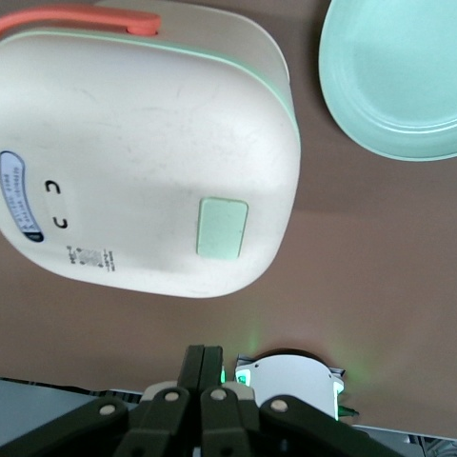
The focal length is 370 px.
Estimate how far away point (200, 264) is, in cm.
22.6
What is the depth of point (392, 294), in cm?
49.8
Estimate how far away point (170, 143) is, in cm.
17.5
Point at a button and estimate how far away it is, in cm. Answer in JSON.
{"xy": [222, 228], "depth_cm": 20.5}
